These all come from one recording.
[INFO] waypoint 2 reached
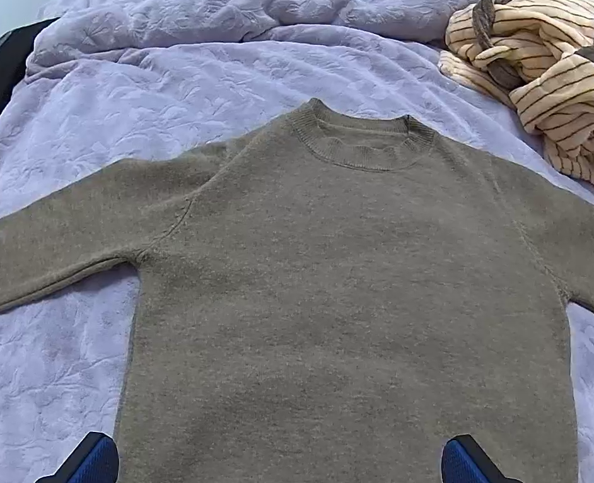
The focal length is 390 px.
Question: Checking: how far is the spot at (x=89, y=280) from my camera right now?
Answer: approximately 33.9 centimeters

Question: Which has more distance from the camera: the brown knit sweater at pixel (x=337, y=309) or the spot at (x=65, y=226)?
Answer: the spot at (x=65, y=226)

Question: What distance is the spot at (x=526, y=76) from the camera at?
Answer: approximately 45.2 centimeters

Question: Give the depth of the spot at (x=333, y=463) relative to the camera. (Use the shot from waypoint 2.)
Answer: approximately 24.5 centimeters

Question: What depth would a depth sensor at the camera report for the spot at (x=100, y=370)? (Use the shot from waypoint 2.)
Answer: approximately 29.2 centimeters

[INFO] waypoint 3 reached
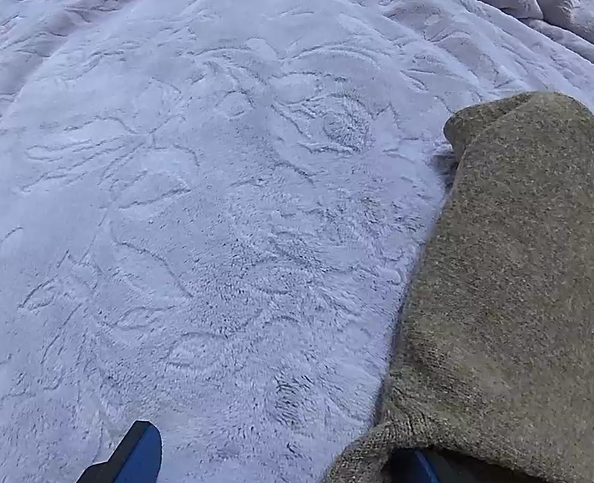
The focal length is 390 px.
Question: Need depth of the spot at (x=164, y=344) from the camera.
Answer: approximately 11.2 centimeters

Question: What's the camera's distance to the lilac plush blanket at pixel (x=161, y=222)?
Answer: approximately 13.8 centimeters

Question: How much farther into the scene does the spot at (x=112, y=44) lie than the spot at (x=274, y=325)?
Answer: approximately 10.1 centimeters

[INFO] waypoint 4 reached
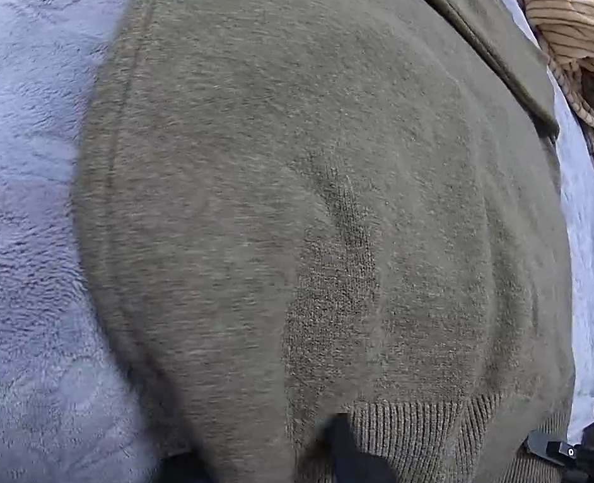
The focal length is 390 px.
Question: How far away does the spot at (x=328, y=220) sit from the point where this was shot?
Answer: approximately 11.4 centimeters

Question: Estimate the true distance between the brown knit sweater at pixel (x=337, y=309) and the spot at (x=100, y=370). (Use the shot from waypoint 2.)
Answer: approximately 21.3 centimeters

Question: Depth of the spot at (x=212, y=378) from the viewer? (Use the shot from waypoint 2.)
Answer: approximately 28.8 centimeters

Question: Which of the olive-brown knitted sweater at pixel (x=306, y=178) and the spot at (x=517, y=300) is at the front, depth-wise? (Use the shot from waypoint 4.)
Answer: the olive-brown knitted sweater at pixel (x=306, y=178)

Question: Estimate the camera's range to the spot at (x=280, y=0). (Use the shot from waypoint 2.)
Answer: approximately 56.4 centimeters

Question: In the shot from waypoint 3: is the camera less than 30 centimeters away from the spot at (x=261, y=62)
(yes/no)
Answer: yes

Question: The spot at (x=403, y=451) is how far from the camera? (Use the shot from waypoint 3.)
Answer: approximately 8.9 centimeters

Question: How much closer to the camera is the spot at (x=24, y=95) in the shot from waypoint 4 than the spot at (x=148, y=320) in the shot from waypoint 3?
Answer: 3.6 centimeters

